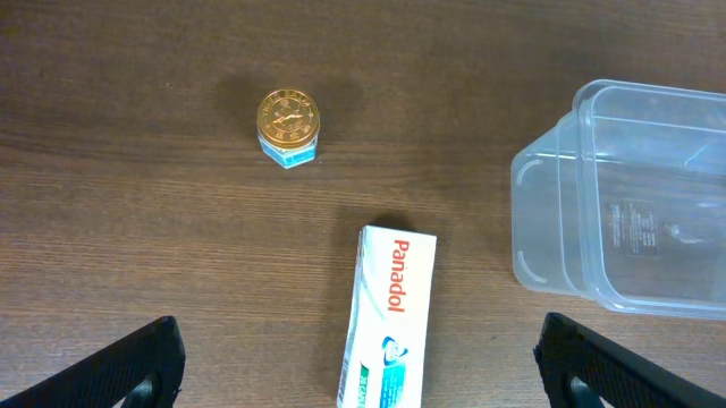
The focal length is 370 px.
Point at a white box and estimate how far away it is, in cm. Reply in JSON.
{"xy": [381, 375], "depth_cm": 23.0}
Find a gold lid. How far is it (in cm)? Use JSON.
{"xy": [288, 117], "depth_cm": 23.5}
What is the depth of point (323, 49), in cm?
30.6
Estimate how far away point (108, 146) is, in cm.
26.5
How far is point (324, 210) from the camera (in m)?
0.28
